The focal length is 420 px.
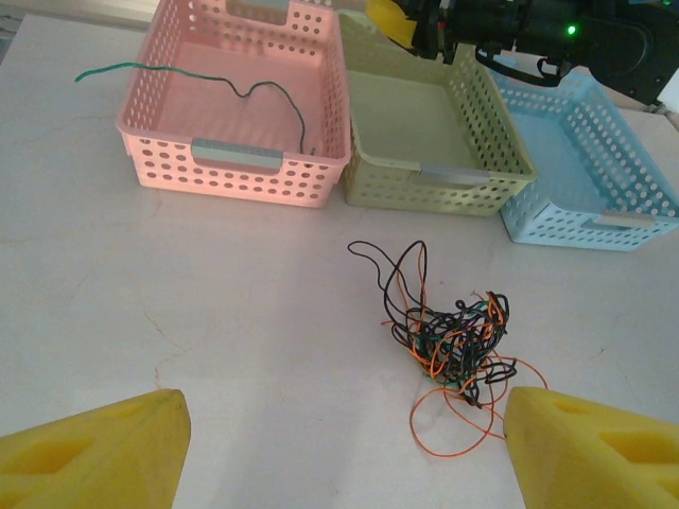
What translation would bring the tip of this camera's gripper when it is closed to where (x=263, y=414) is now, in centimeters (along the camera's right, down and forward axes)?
(-6.2, 9.2, 23.7)

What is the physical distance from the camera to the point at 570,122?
0.672 meters

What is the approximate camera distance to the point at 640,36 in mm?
289

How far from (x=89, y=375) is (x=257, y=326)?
133 millimetres

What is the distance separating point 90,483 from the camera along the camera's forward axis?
0.061m

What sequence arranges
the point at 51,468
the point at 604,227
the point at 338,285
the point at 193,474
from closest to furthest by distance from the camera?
the point at 51,468
the point at 193,474
the point at 338,285
the point at 604,227

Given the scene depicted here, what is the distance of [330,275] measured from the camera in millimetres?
419

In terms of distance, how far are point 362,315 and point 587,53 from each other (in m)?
0.286

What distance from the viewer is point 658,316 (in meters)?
0.506

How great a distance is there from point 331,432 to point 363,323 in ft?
0.339

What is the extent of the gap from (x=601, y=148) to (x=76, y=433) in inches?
28.38

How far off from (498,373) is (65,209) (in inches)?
16.82

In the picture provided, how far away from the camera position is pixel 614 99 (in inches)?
32.61

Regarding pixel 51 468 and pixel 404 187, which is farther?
pixel 404 187

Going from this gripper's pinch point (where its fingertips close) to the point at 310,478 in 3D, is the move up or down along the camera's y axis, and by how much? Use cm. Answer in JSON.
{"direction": "down", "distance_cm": 13.5}

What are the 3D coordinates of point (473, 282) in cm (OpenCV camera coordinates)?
(14.8, 3.2, 46.1)

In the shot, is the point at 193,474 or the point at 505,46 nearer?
the point at 193,474

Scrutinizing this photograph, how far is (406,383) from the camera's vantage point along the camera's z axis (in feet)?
1.233

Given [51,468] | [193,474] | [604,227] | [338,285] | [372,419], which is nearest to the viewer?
[51,468]

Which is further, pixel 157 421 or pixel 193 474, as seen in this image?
pixel 193 474

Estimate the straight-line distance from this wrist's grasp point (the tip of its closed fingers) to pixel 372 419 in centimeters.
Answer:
27.8

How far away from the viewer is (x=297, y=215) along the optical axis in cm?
45.1

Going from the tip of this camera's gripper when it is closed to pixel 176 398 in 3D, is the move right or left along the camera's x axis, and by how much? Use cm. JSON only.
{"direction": "left", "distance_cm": 3.7}

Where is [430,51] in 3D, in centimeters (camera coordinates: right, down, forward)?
(8.7, -19.7, 40.3)

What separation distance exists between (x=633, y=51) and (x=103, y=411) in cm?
37.6

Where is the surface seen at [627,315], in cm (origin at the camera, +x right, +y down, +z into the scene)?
(34.3, 7.4, 49.4)

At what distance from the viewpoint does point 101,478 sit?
0.063 metres
